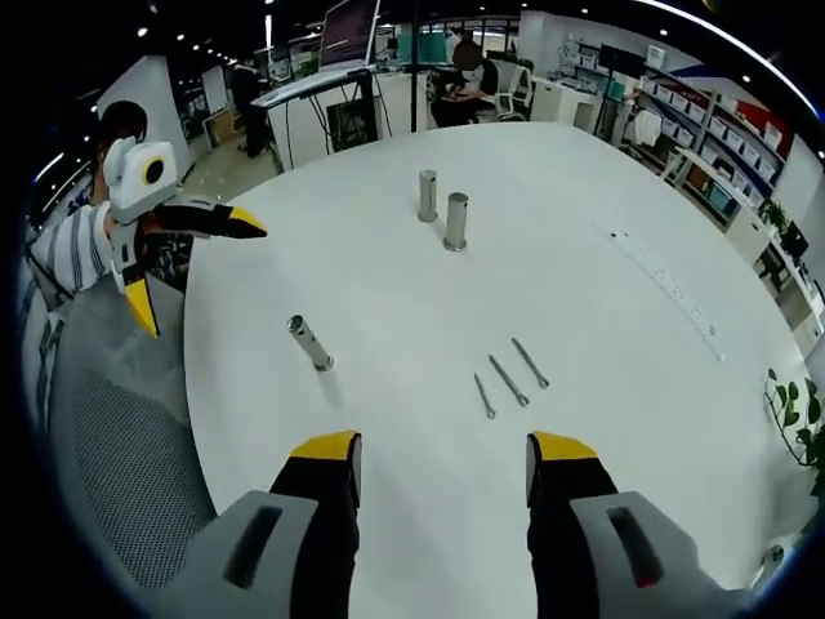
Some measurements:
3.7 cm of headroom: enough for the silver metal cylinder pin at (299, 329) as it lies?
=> no
